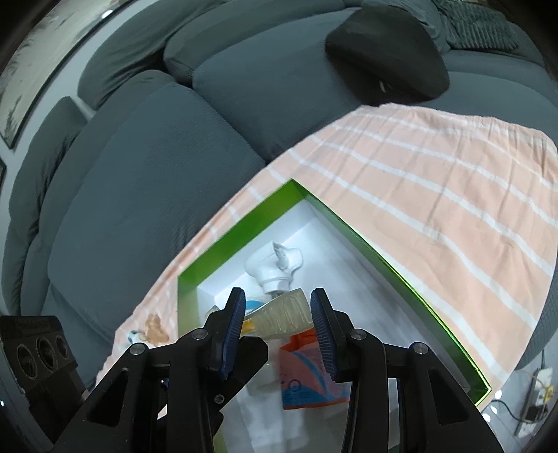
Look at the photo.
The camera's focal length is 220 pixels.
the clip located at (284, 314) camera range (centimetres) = 13.5
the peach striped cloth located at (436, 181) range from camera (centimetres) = 19.7
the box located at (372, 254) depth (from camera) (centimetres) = 13.6
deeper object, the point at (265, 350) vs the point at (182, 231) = point at (182, 231)
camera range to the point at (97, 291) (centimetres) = 38.3
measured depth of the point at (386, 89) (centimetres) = 34.8
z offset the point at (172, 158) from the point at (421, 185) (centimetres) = 15.1
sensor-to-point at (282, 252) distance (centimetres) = 24.1
